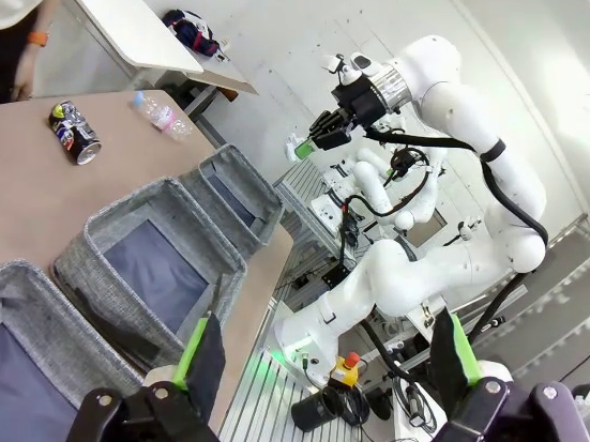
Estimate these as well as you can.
nearer item, pixel (15, 140) vs pixel (184, 13)	Pixel (15, 140).
farther from lens, pixel (24, 162) or pixel (280, 123)	Pixel (280, 123).
distance between pixel (293, 25) and pixel (550, 363)	3.69 m.
nearest to cam (pixel (550, 363)|pixel (293, 25))	Pixel (550, 363).
camera range to pixel (358, 184)	2.03 m.
